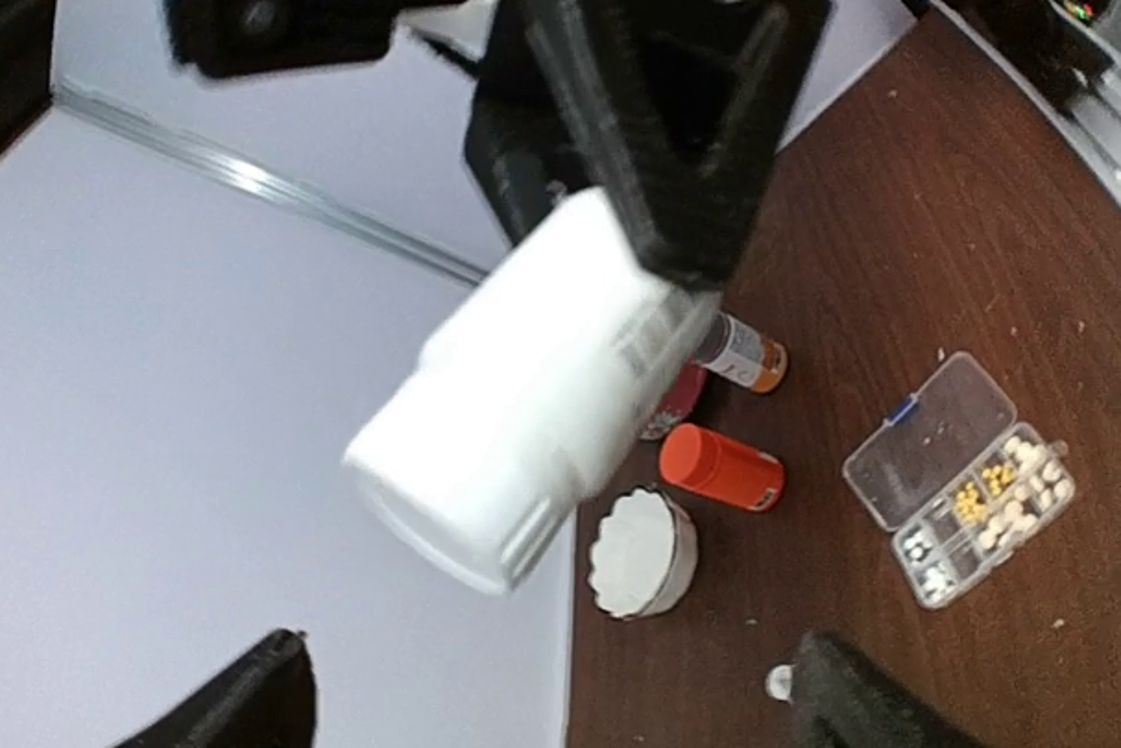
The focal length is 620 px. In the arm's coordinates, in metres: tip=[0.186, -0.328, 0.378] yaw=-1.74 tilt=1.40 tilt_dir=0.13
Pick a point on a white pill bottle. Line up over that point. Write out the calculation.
White pill bottle: pixel (532, 392)
Spot straight below the gripper: (1106, 683)
Error right in the picture ≈ 0.037 m, ignoring height (the point only appears left of the landing spot because of the viewpoint)
Error up in the picture ≈ 0.023 m
Picture right, in the arm's axes = (cos(yaw), sin(yaw)) = (cos(-1.74), sin(-1.74)) = (-0.168, -0.986)
Picture up, in the arm's axes = (-sin(yaw), cos(yaw)) = (0.986, -0.168)
Move = error right × picture right + error up × picture up = 0.037 × (-0.168, -0.986) + 0.023 × (0.986, -0.168) = (0.016, -0.040) m
Target = tip + move = (0.186, -0.328) + (0.016, -0.040) = (0.202, -0.368) m
Length of the move = √(0.016² + (-0.040)²) = 0.043 m
Lined up already (within 0.02 m)? 0.043 ≥ 0.02, so no
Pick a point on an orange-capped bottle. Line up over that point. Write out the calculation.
Orange-capped bottle: pixel (721, 466)
Spot straight below the gripper: (1106, 683)
Error right in the picture ≈ -0.191 m
Error up in the picture ≈ 0.257 m
Picture right, in the arm's axes = (cos(yaw), sin(yaw)) = (cos(-1.74), sin(-1.74)) = (-0.168, -0.986)
Picture up, in the arm's axes = (-sin(yaw), cos(yaw)) = (0.986, -0.168)
Move = error right × picture right + error up × picture up = -0.191 × (-0.168, -0.986) + 0.257 × (0.986, -0.168) = (0.285, 0.145) m
Target = tip + move = (0.186, -0.328) + (0.285, 0.145) = (0.471, -0.183) m
Length of the move = √(0.285² + 0.145²) = 0.320 m
Lined up already (within 0.02 m)? 0.320 ≥ 0.02, so no
